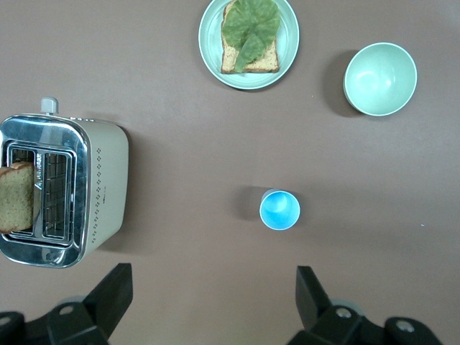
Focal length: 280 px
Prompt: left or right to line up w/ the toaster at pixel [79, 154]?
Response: Left, judging by the image.

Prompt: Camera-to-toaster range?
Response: Estimated at 43.4 centimeters.

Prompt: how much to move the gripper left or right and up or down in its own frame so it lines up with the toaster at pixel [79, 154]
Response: Shift 23.0 centimeters left and 7.1 centimeters up.

